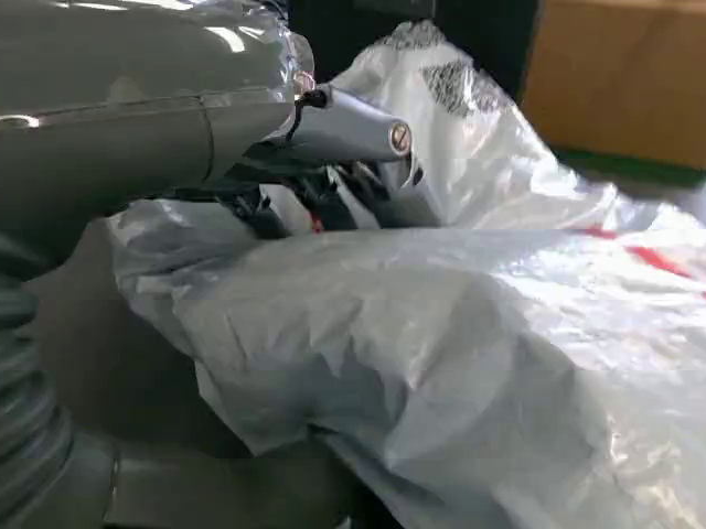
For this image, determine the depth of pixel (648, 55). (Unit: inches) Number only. 12.2
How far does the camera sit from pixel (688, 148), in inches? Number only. 13.4
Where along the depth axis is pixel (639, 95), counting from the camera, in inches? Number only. 12.9
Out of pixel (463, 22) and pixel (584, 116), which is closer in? pixel (463, 22)
